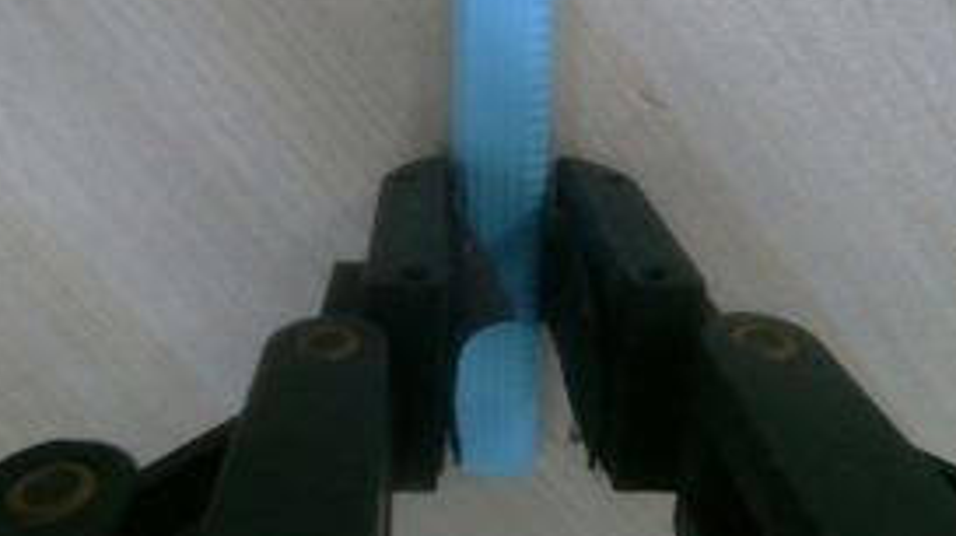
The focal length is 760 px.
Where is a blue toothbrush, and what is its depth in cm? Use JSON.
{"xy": [499, 12], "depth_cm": 8.3}
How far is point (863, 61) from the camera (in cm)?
10.1
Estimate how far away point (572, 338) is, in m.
0.083
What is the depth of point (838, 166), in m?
0.105
